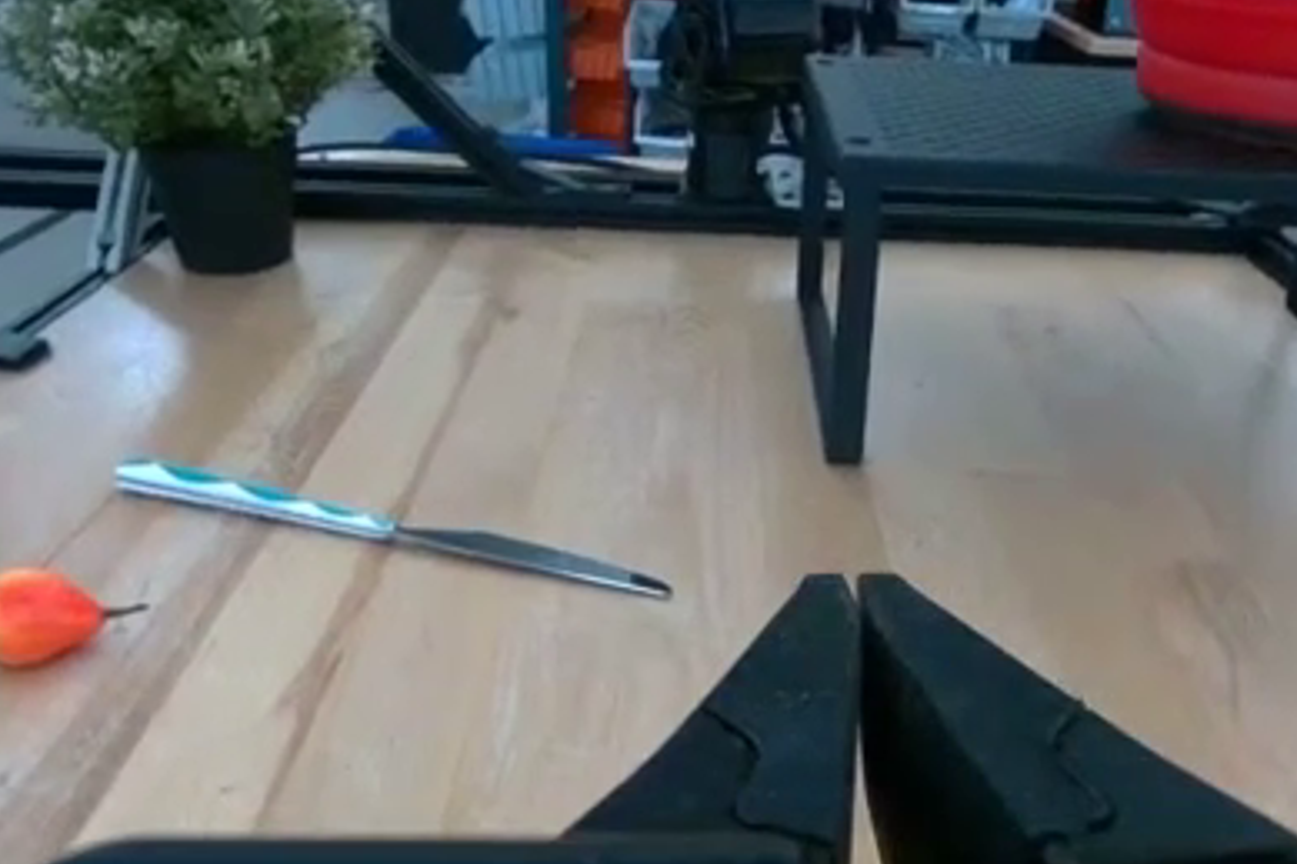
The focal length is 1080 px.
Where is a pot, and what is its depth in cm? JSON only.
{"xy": [225, 208], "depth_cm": 60.6}
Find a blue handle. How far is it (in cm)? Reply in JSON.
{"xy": [388, 522], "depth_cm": 41.1}
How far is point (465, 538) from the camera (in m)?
0.408
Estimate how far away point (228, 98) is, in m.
0.544
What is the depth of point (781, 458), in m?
0.476
